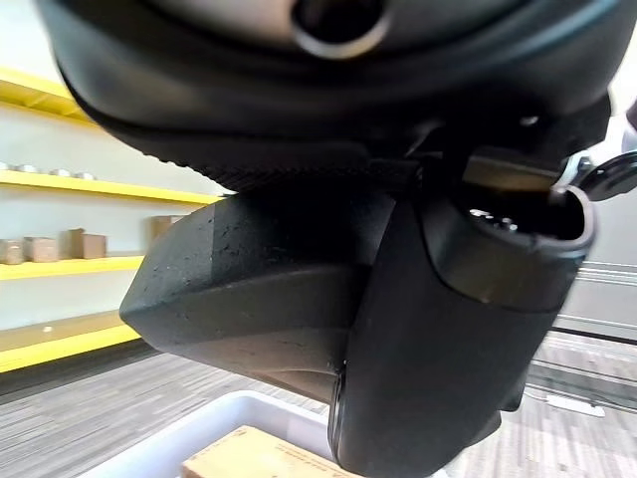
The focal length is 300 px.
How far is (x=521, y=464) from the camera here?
37.95 inches

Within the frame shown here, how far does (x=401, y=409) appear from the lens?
0.277ft

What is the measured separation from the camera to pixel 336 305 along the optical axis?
9.0cm

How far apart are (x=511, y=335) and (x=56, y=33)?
100mm

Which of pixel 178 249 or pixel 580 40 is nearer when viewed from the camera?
pixel 580 40

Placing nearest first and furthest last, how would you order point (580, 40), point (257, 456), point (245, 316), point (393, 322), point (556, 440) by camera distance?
point (580, 40), point (393, 322), point (245, 316), point (257, 456), point (556, 440)

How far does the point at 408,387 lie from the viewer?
0.261ft

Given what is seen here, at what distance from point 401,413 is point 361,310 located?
32 mm

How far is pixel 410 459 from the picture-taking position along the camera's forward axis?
9.5cm

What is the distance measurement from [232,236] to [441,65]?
8.2 cm

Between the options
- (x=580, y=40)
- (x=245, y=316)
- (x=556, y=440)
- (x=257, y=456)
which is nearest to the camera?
(x=580, y=40)

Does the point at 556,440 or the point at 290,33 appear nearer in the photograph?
the point at 290,33

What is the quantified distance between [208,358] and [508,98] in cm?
13.3

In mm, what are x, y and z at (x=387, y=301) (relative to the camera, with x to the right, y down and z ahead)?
(14, 12, 73)

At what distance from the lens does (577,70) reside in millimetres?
48

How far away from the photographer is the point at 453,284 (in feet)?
0.204

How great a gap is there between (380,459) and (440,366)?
4.9 cm

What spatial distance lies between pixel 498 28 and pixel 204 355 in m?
0.136

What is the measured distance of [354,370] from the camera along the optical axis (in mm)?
88

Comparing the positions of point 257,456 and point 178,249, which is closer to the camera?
point 178,249

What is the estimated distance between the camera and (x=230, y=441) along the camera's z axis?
0.505m

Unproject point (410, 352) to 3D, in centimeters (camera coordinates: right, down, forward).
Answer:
(1.9, 2.5, 7.3)

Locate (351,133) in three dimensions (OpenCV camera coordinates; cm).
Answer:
(0.4, -2.3, 5.8)
